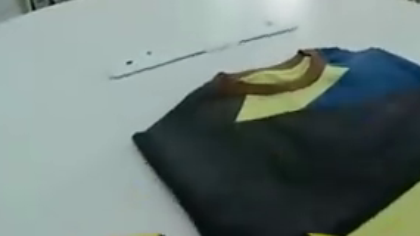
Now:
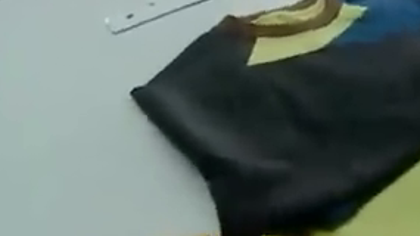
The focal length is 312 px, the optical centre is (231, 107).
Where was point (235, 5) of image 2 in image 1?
[226, 60]
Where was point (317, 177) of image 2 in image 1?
[292, 221]
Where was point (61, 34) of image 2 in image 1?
[62, 72]
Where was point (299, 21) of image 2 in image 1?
[286, 80]
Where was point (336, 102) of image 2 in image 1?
[312, 158]
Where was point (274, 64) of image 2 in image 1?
[261, 120]
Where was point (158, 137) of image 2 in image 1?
[155, 180]
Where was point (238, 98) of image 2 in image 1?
[226, 150]
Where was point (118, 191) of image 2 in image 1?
[119, 224]
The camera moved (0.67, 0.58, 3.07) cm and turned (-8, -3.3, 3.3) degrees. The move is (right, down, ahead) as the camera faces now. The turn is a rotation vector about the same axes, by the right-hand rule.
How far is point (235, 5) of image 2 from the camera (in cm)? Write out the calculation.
In image 1: (226, 60)
Lens distortion: too large to triangulate
Estimated depth ≈ 34.1 cm
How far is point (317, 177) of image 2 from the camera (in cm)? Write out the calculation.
In image 1: (292, 221)
Lens distortion: too large to triangulate
Estimated depth ≈ 14.5 cm
